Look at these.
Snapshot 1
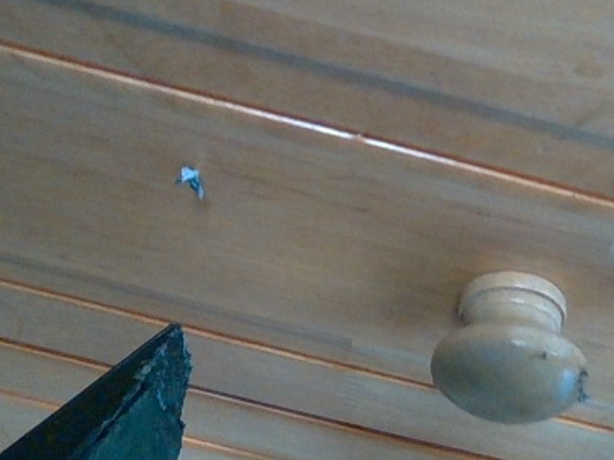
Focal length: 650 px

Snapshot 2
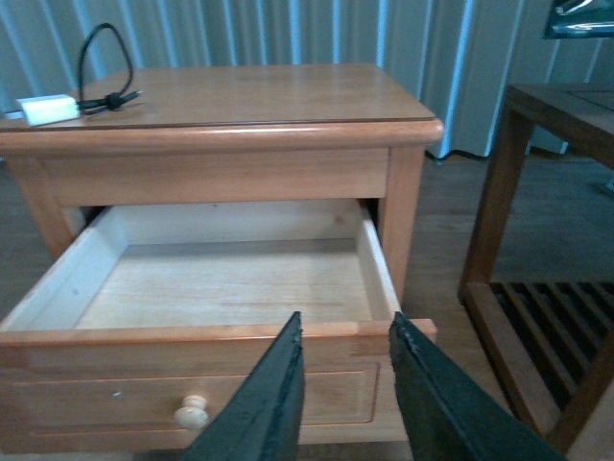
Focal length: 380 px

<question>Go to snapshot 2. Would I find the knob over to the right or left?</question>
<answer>left</answer>
